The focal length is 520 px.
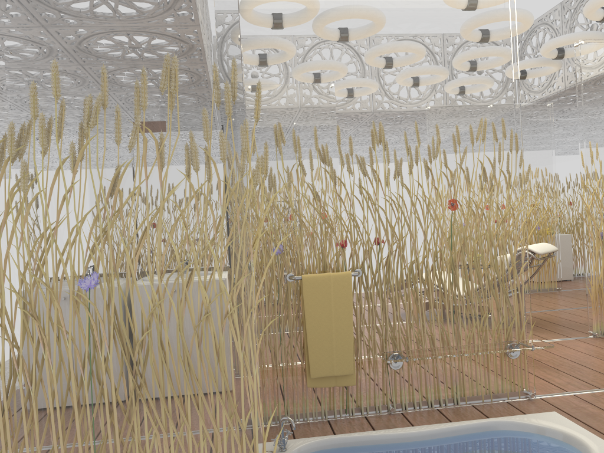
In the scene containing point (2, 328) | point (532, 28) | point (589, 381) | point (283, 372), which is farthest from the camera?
point (532, 28)

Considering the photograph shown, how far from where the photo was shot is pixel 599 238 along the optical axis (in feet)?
15.0

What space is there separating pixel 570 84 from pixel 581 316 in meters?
3.45

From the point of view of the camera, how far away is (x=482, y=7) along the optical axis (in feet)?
10.3

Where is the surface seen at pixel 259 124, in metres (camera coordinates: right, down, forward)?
(-0.24, -0.58, 2.97)

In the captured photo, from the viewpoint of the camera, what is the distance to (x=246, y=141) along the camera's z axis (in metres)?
1.76

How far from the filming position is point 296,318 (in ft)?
9.83

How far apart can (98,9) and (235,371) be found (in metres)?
1.24

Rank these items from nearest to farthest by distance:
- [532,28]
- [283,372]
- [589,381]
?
[283,372]
[589,381]
[532,28]

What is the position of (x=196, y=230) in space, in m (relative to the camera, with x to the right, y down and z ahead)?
(-0.34, 0.01, 1.69)

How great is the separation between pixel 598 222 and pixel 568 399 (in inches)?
80.6

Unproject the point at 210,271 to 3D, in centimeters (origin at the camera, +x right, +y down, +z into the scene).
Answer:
(-30, 15, 170)

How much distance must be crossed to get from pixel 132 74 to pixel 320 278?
161 centimetres

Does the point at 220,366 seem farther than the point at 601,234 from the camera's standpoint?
No

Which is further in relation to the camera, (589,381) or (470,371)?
(589,381)

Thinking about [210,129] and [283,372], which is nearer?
[210,129]

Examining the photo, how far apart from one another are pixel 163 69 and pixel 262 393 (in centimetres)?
196

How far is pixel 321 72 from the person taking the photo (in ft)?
9.87

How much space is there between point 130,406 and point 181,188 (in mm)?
717

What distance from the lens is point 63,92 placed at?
1643 millimetres

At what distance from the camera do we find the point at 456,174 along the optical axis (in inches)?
123

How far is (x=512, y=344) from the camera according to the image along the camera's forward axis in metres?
3.01

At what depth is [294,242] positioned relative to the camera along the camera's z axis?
9.82 ft
